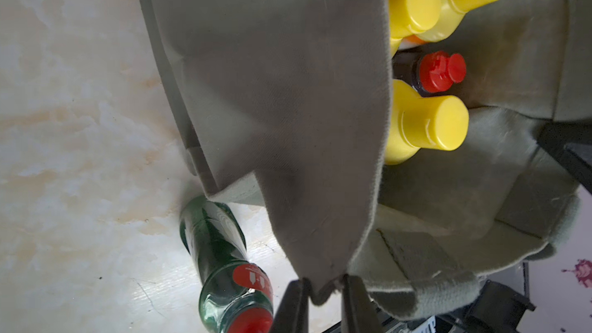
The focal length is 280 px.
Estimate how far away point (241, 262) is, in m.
0.20
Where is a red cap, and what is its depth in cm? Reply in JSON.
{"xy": [443, 69], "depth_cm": 21.8}
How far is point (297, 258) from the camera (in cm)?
10.5
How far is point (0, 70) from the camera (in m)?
0.23
